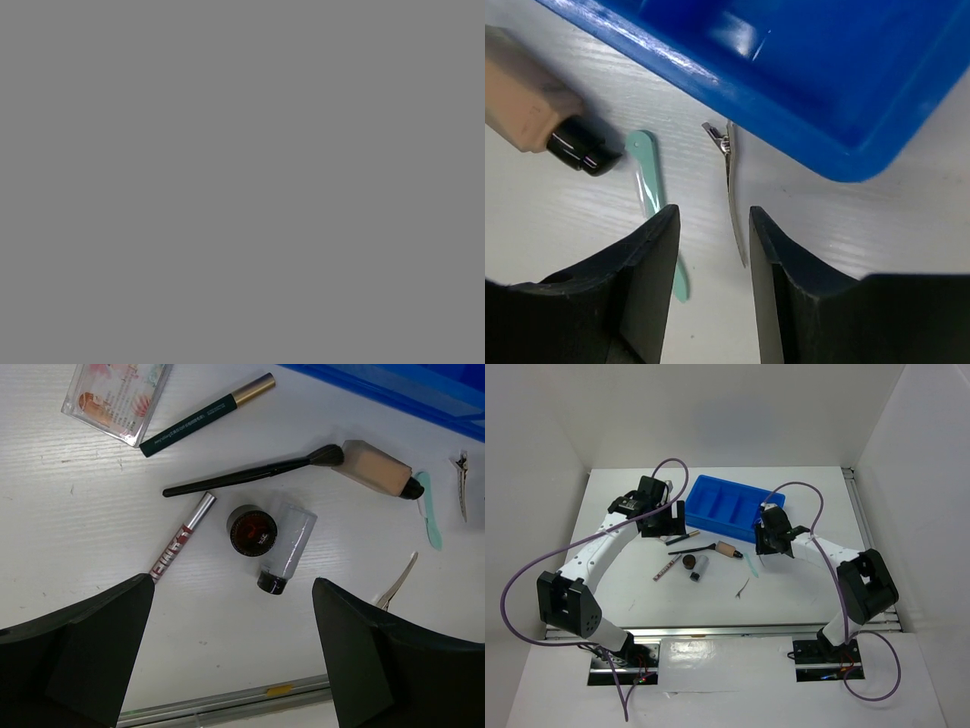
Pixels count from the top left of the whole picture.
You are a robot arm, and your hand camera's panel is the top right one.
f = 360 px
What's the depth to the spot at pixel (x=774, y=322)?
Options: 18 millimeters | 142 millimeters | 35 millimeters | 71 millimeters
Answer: 71 millimeters
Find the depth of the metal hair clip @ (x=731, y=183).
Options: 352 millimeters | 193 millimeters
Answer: 193 millimeters
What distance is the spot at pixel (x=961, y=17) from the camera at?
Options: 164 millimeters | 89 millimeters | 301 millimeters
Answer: 89 millimeters
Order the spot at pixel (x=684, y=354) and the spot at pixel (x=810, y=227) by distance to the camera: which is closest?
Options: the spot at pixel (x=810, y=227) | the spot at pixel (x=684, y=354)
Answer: the spot at pixel (x=810, y=227)
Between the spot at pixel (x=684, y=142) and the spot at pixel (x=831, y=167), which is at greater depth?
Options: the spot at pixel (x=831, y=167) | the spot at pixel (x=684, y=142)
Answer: the spot at pixel (x=684, y=142)
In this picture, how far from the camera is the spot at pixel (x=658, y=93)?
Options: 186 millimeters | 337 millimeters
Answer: 186 millimeters
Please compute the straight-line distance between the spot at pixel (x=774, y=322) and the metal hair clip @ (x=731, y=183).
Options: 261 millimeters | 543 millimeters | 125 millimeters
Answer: 125 millimeters
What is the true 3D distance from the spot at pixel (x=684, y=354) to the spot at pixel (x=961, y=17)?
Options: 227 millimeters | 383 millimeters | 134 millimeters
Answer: 227 millimeters
